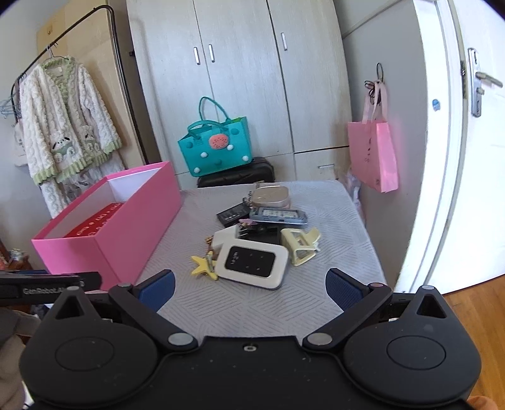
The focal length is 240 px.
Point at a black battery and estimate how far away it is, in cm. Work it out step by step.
Position in the image: (229, 215)
Edges: (219, 222), (249, 208)
Apparent span = sqrt((249 - 219)**2 + (222 - 208)**2) = 33 px
Physical span ~ 6.3 cm
Distance = focal length * physical span / apparent span = 240 * 6.3 / 33 = 45.8 cm
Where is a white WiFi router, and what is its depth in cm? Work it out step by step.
Position in the image: (251, 261)
Edges: (247, 284), (256, 242)
Apparent span = sqrt((256 - 247)**2 + (284 - 242)**2) = 43 px
Physical span ~ 5.8 cm
Distance = focal length * physical span / apparent span = 240 * 5.8 / 43 = 32.4 cm
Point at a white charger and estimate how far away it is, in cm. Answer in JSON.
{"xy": [224, 237], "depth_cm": 35.8}
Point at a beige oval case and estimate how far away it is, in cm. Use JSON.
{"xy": [271, 194], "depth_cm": 46.0}
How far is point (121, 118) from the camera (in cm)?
116.2
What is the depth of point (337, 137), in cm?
118.0
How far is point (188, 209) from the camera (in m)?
0.516
